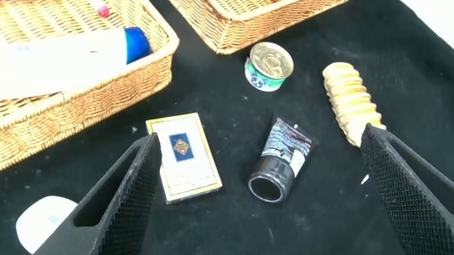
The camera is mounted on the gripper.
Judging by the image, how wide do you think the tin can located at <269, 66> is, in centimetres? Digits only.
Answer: 6.1
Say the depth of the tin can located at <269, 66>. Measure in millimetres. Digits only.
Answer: 373
